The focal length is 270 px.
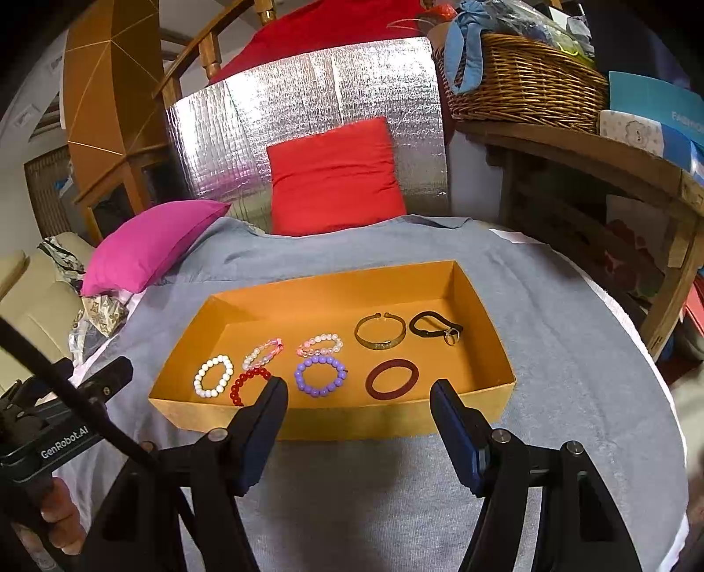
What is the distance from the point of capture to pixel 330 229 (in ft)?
2.373

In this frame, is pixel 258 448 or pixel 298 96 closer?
pixel 258 448

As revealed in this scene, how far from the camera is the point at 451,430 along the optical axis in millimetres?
85

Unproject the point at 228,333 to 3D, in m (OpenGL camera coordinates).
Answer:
(-0.199, -0.037, -0.388)

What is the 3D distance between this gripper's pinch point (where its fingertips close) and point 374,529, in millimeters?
140

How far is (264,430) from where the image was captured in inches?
3.17

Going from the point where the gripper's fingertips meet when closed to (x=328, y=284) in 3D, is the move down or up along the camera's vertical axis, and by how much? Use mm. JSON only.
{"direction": "up", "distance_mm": 71}

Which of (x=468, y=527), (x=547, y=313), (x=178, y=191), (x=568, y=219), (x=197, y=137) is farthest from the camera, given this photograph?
(x=178, y=191)

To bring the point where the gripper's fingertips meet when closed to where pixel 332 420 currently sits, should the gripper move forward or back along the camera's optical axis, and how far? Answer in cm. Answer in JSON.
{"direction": "forward", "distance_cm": 7.7}

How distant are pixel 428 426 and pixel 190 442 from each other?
265mm

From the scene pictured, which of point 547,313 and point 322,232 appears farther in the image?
point 322,232

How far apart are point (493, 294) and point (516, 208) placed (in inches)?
29.55

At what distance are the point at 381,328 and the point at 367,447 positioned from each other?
0.156 m

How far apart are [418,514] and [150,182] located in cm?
118.8

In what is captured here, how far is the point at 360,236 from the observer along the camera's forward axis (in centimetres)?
59.5

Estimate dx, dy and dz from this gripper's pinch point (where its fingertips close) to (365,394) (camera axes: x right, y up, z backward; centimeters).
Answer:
(0.8, -4.9, -13.4)

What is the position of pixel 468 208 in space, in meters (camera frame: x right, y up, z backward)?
(0.439, 0.396, -0.937)

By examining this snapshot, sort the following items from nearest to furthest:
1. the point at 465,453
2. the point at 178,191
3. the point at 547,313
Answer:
the point at 465,453, the point at 547,313, the point at 178,191

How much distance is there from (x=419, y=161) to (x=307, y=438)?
2.973 feet

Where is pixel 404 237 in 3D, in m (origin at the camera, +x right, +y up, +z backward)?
(0.104, 0.157, -0.564)

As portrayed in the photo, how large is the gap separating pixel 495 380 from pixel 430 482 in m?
0.106

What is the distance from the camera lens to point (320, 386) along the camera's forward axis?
279mm

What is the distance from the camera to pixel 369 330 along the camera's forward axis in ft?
1.113

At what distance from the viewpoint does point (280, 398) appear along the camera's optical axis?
99mm

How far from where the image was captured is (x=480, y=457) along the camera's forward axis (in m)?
0.065

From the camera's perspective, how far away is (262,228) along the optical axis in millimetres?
1001

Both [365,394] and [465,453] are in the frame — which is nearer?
[465,453]
